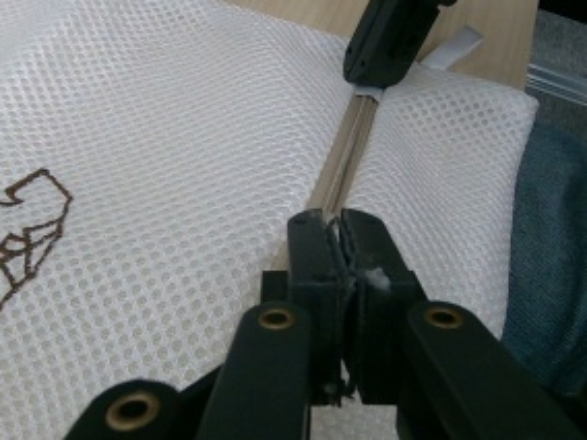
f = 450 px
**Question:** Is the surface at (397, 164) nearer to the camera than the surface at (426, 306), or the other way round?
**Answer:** surface at (426, 306)

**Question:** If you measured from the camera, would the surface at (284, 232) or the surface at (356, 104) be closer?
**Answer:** surface at (284, 232)

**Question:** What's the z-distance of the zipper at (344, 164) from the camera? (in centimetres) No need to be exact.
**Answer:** 18

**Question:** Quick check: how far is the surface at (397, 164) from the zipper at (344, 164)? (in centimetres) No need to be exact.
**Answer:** 2

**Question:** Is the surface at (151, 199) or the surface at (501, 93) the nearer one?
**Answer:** surface at (151, 199)

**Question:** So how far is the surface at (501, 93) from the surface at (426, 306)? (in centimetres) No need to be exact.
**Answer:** 15

